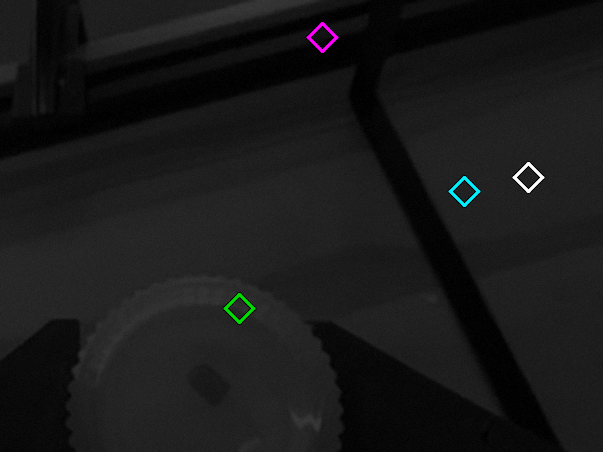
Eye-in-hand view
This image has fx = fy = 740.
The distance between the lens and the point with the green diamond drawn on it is 9.6 cm.
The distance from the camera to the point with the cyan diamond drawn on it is 27.7 cm.
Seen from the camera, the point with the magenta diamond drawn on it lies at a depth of 28.6 cm.
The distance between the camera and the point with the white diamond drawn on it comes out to 28.2 cm.
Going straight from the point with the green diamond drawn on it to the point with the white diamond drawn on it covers 20.6 cm.
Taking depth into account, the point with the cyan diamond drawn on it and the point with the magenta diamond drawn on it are 7.6 cm apart.
